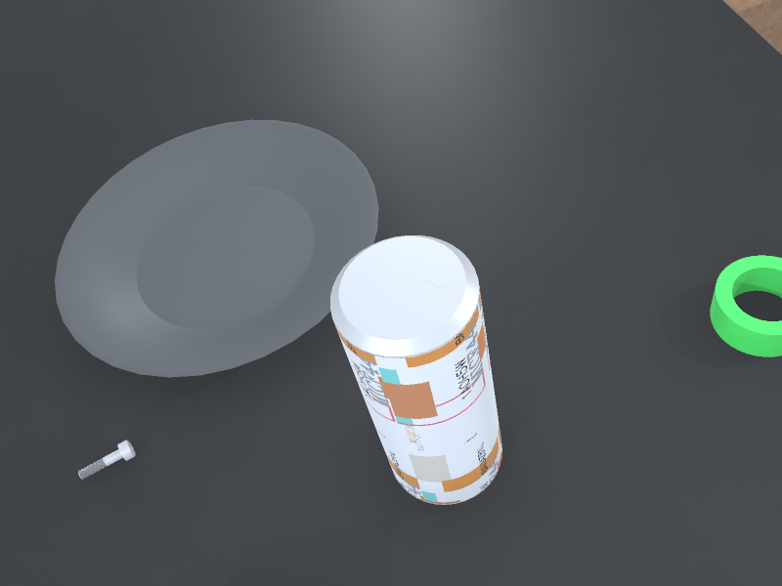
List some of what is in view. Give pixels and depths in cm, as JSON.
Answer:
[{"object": "bolt", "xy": [109, 459], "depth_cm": 41.5}]

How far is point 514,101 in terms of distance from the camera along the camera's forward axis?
533 mm

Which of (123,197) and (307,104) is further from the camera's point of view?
(307,104)

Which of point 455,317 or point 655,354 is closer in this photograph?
point 455,317

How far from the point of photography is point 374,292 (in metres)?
0.288

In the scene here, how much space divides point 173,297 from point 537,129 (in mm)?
243

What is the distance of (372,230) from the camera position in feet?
1.501

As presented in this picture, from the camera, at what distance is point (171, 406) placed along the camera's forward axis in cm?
43.6

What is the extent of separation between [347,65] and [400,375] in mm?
356

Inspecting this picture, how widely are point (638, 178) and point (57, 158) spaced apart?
0.391 meters

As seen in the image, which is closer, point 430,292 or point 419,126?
point 430,292

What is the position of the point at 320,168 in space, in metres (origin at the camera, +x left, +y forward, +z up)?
(0.043, 0.506, 0.076)

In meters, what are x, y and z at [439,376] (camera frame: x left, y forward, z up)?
(-0.017, 0.288, -0.029)

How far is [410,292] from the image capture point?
285 millimetres

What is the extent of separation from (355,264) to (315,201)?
0.210 meters

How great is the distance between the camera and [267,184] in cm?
51.9

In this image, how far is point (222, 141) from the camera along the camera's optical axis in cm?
53.2

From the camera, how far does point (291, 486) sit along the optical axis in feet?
1.301
